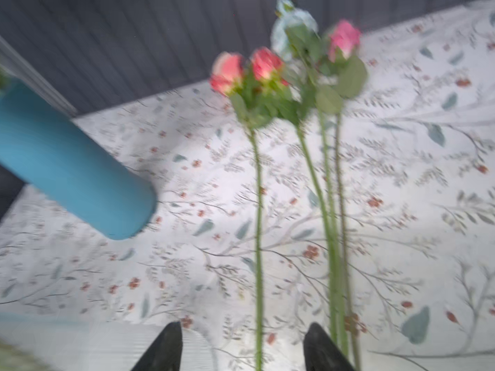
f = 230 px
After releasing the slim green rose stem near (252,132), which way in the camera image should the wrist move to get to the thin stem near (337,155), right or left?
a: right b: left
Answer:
a
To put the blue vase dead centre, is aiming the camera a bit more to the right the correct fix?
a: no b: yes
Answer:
a
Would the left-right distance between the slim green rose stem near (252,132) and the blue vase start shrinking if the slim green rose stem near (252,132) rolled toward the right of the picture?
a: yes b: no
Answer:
b
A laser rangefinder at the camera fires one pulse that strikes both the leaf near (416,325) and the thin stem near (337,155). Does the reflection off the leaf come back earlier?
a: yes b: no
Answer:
a
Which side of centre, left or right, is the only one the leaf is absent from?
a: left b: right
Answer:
a
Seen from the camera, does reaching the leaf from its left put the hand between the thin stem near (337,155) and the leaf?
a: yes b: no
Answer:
a
